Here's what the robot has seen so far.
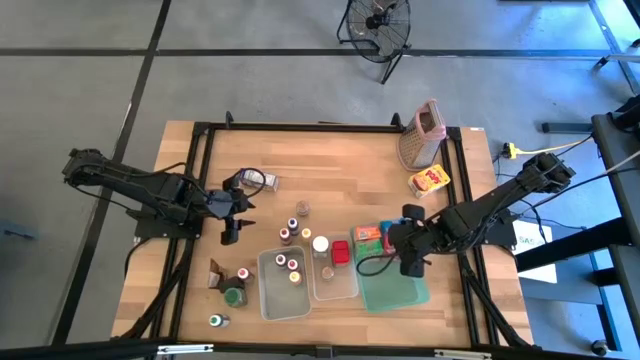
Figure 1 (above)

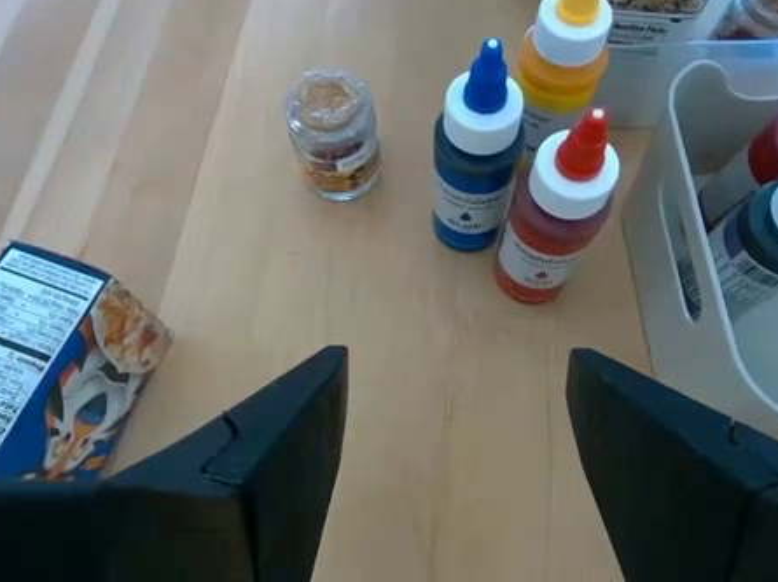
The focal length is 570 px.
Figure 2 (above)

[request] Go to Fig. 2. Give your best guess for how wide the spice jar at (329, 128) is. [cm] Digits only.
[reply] 3.9
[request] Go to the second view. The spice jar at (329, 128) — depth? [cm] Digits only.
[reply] 24.1
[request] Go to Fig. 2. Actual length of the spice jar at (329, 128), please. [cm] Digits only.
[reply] 6.2
